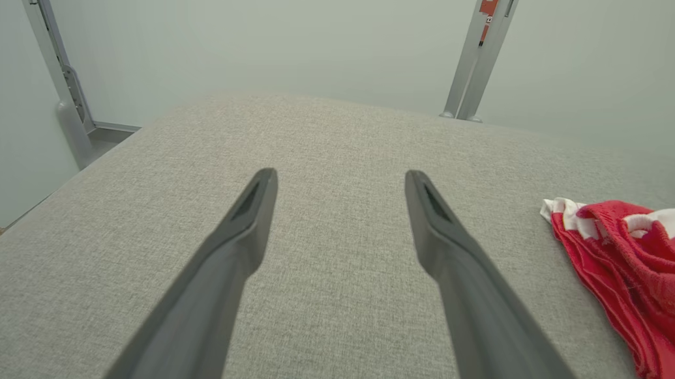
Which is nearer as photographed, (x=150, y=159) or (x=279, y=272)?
(x=279, y=272)

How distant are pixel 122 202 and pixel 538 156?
1.417 feet

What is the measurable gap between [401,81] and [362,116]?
376 millimetres

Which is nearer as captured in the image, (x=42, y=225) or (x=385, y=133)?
(x=42, y=225)

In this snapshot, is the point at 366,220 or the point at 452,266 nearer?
the point at 452,266

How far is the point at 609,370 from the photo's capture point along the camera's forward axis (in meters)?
0.190

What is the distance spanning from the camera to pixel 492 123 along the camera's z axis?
2.536 feet

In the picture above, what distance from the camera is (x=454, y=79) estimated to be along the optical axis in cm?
71.9

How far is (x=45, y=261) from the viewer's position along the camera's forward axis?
0.217 metres

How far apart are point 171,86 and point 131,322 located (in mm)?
773

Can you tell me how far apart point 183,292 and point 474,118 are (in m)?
0.821

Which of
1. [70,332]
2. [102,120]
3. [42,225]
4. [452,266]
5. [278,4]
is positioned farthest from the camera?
[102,120]

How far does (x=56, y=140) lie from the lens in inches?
24.53

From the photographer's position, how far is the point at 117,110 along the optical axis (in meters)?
0.867

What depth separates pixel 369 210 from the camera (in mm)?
272

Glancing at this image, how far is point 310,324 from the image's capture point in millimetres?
199

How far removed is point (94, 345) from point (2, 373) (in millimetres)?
46

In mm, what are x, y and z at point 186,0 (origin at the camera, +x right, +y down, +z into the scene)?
(-341, -426, 670)

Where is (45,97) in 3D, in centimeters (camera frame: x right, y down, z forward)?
(-57.1, -17.8, 58.0)

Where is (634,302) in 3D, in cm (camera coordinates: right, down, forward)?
(18.4, 7.1, 19.9)

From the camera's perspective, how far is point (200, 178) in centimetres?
29.1

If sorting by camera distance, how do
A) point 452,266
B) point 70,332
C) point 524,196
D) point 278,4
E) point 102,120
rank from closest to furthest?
1. point 452,266
2. point 70,332
3. point 524,196
4. point 278,4
5. point 102,120

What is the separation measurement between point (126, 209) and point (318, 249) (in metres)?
0.163
